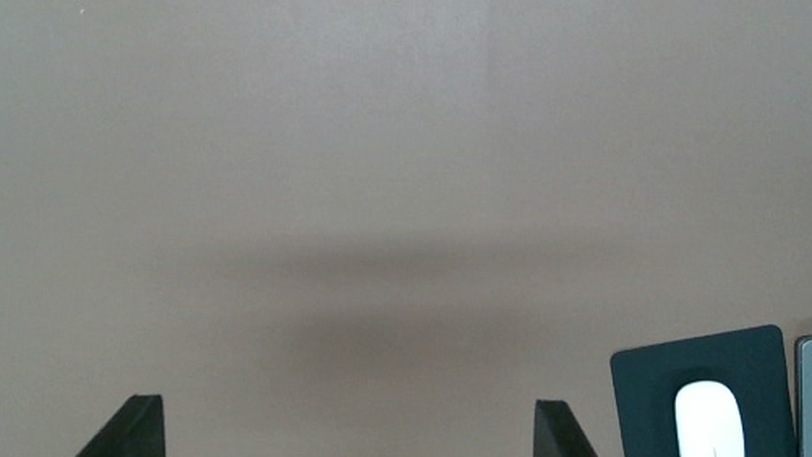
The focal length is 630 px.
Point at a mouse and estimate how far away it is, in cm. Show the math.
Location: (710, 436)
Edge pixels: (678, 439), (743, 434)
Size in the image = sqrt((743 - 678)^2 + (439 - 434)^2) = 65 px
True size: about 5.8 cm
Distance = focal length * true size / size in the image = 630 * 5.8 / 65 = 56.2 cm
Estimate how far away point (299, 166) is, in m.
0.580
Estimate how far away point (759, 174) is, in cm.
56.6
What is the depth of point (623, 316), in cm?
58.6
